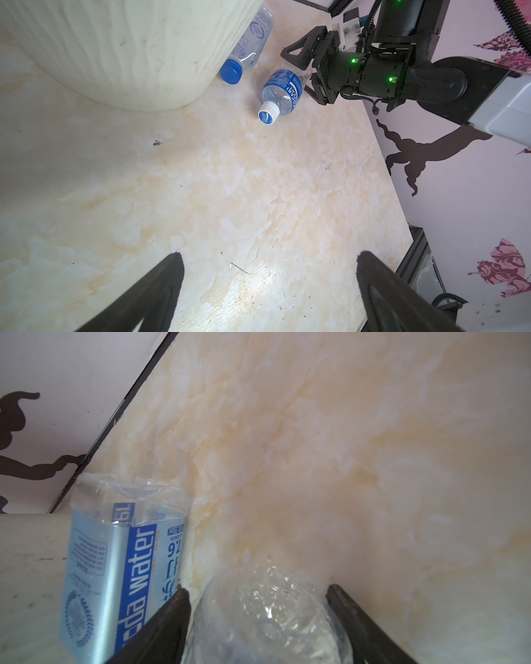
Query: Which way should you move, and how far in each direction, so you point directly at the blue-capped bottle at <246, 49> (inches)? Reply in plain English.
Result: 1.2 inches to the left and 4.0 inches up in the gripper frame.
